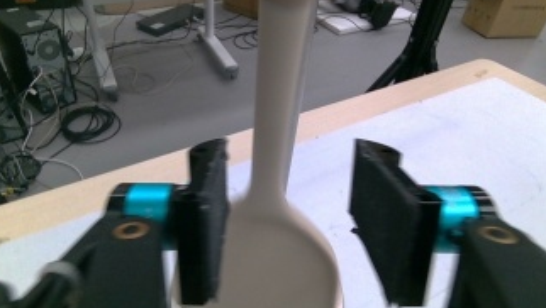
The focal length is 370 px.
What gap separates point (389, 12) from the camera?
239.7 cm

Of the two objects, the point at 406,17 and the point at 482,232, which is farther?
the point at 406,17

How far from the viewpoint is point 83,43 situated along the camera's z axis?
1.977m

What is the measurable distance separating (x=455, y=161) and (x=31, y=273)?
0.486 metres

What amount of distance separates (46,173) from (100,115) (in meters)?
0.355

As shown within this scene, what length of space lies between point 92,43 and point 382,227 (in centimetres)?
195.8

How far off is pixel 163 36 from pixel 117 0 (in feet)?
1.473

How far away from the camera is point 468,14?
2609 mm

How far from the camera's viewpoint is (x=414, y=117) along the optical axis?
551 millimetres

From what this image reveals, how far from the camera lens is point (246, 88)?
1.797 metres

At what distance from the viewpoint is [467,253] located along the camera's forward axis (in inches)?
2.77

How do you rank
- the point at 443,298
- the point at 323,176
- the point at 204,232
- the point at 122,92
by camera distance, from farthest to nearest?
the point at 122,92, the point at 323,176, the point at 443,298, the point at 204,232

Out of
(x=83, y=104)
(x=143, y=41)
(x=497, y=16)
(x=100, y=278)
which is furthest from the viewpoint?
(x=497, y=16)

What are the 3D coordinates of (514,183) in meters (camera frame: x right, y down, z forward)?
(0.292, 0.036, 0.459)

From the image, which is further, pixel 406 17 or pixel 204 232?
pixel 406 17

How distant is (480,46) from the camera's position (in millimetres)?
2364

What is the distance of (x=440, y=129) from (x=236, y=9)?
2261 mm

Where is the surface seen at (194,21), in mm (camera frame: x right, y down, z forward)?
(-501, -841, 2295)

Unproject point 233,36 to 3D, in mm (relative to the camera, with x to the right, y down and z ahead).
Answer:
(-246, -720, 2235)

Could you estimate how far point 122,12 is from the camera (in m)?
2.346

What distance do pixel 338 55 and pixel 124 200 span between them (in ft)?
7.120

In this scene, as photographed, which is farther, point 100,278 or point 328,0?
point 328,0

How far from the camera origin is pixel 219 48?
1939 millimetres
